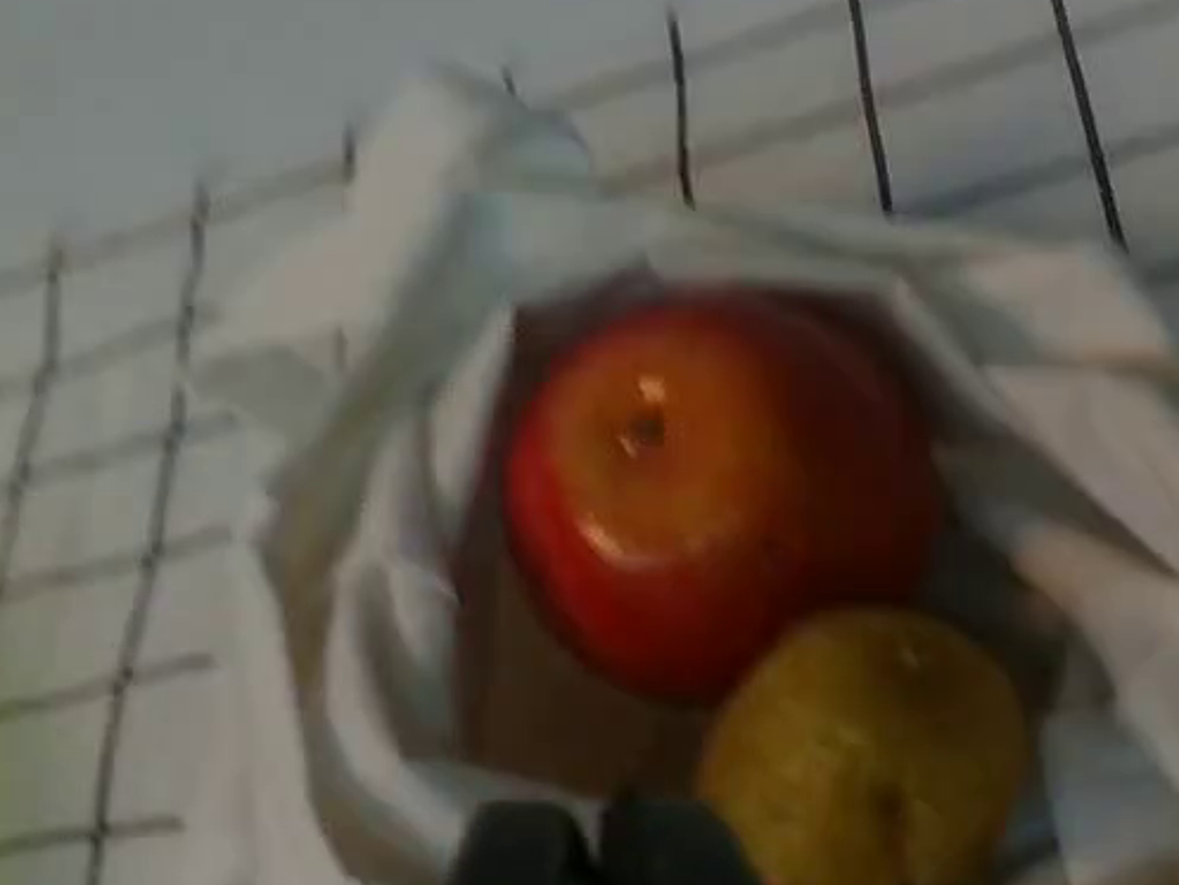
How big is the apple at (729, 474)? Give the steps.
Physical size: about 8.3 cm
Edges: (529, 582), (905, 380)
Apparent size = sqrt((905 - 529)^2 + (582 - 380)^2) = 427 px
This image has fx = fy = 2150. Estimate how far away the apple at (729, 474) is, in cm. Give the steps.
Distance = focal length * physical size / apparent size = 2150 * 8.3 / 427 = 41.8 cm
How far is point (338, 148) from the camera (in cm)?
62.9
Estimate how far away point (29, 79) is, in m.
0.614
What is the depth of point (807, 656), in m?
0.381
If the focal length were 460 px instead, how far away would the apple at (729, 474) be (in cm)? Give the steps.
Distance = focal length * physical size / apparent size = 460 * 8.3 / 427 = 8.9 cm
